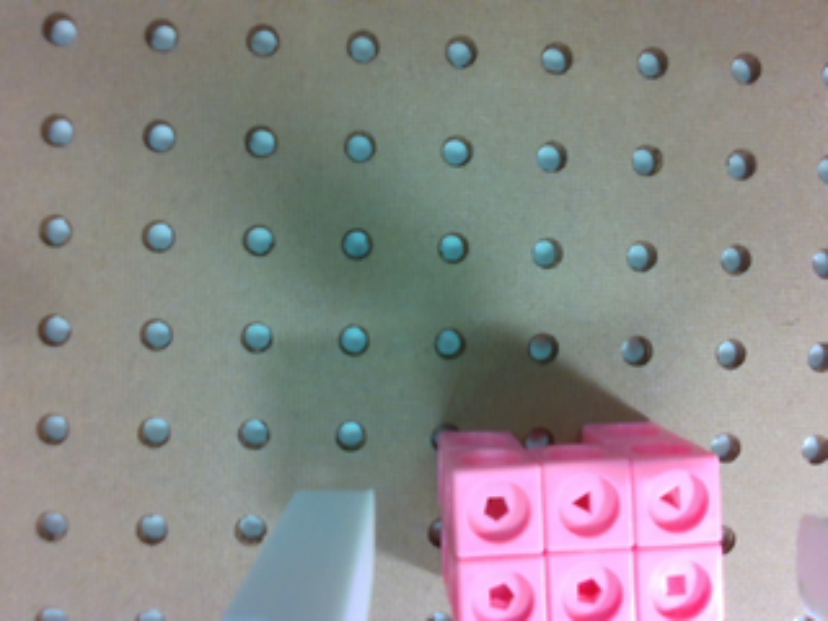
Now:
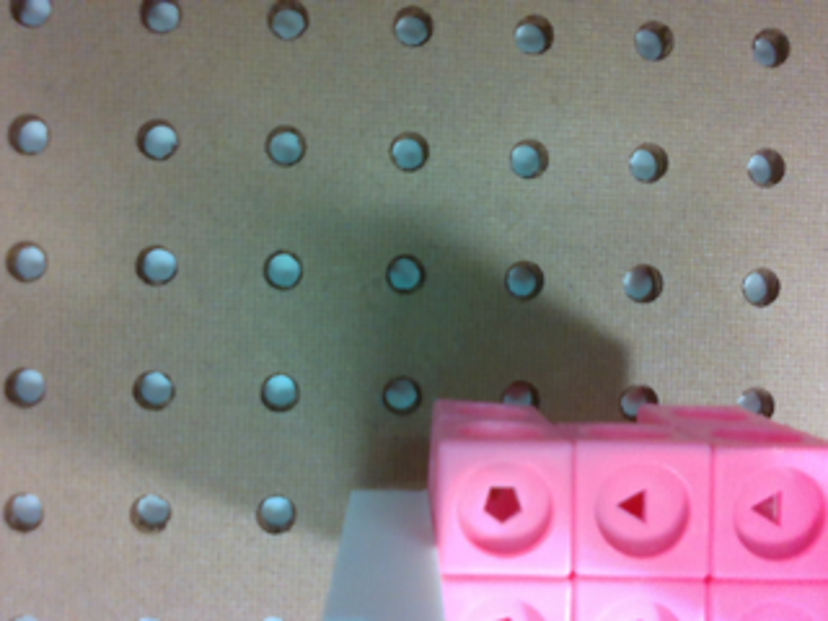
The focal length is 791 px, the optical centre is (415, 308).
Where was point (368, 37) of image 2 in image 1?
[422, 159]
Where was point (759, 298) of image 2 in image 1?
[729, 362]
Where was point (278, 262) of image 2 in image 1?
[349, 333]
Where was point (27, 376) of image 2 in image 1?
[156, 423]
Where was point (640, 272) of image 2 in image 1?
[635, 341]
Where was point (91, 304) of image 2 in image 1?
[206, 367]
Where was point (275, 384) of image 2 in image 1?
[346, 429]
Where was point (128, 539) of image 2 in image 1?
[232, 550]
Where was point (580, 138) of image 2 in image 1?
[588, 237]
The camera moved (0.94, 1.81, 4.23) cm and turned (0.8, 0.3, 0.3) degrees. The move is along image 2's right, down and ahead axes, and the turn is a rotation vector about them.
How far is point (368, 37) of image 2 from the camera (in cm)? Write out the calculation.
Same point in image 1: (422, 159)
Lens distortion: small
Corrected for the turn = (422, 159) rotated by (-0.8, -0.3, -0.3) degrees = (417, 170)
Disparity in y = 170 - 37 = 133 px
Pixels from centre = 170 - 308 = -138 px
Depth = (focal length * move down - pixels from centre * move ahead) / disparity = (791 * 1.81 - (-138) * 4.23) / 133 = (1431.71 - (-583.74)) / 133 = 2015.45 / 133 = 15.2 cm
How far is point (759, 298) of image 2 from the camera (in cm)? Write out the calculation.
Same point in image 1: (729, 362)
Lens distortion: small
Corrected for the turn = (729, 362) rotated by (-0.8, -0.3, -0.3) degrees = (725, 371)
Disparity in y = 371 - 298 = 73 px
Pixels from centre = 371 - 308 = 63 px
Depth = (focal length * move down - pixels from centre * move ahead) / disparity = (791 * 1.81 - 63 * 4.23) / 73 = (1431.71 - 266.49) / 73 = 1165.22 / 73 = 16.0 cm
